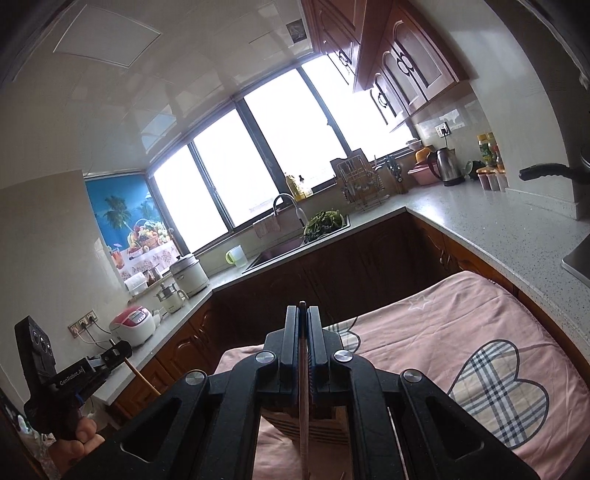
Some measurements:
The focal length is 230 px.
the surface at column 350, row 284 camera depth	140.0 centimeters
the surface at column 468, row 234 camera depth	54.4 centimeters
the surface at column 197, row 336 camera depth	128.3 centimeters
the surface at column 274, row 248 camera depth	186.8 centimeters
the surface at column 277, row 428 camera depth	29.6 centimeters
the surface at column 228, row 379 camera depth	6.9 centimeters
